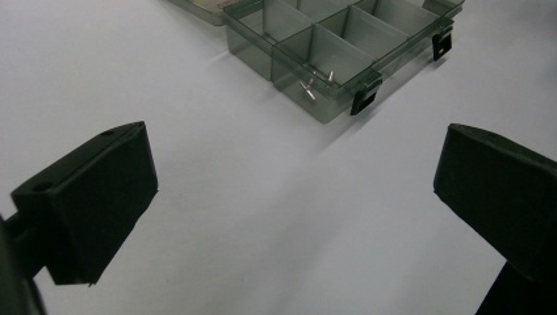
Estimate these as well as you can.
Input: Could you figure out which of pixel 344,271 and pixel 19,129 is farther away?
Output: pixel 19,129
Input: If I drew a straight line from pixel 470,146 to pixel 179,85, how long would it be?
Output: 22.4 cm
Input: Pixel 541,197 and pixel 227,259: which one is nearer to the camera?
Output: pixel 541,197
